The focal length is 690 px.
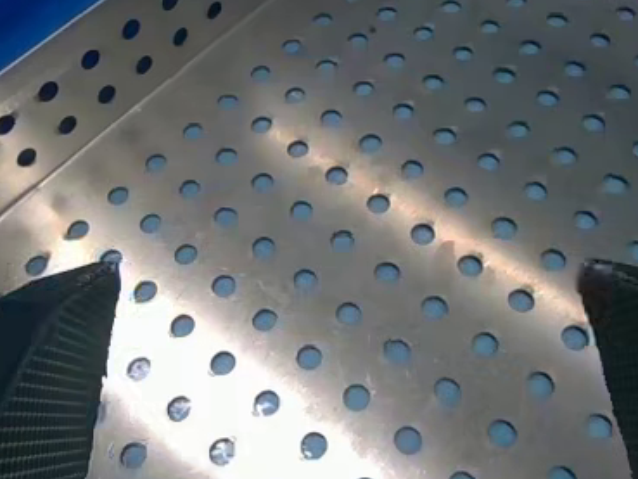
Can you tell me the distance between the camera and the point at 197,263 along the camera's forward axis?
20.7cm

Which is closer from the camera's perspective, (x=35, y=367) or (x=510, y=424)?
(x=35, y=367)

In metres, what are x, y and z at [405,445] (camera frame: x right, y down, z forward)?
(0.022, 0.053, 0.181)

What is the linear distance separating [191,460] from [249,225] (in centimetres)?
7.2

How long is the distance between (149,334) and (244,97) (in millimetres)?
91

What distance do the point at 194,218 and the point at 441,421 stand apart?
0.094 m

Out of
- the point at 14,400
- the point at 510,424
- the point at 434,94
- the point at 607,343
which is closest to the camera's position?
the point at 14,400

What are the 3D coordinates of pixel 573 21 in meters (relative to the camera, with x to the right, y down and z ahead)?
(0.093, -0.080, 0.253)

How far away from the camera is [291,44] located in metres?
0.251

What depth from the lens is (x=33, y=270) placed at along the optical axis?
20.7 centimetres

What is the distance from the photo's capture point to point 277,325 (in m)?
0.197

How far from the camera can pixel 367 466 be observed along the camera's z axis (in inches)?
7.01

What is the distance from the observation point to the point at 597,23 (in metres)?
0.252

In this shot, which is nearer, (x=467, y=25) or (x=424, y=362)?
(x=424, y=362)

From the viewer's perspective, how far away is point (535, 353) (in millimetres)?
192

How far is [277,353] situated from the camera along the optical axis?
193 mm

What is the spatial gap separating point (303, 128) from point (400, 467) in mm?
112

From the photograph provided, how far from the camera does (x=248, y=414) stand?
7.27 inches

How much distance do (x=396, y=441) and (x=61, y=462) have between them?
11.9cm

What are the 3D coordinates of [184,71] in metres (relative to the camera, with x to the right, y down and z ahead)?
(-0.049, -0.061, 0.244)

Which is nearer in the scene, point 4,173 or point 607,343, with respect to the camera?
point 607,343

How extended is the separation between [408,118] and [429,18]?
1.92 inches

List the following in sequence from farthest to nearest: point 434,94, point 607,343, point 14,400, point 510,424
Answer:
point 434,94, point 510,424, point 607,343, point 14,400
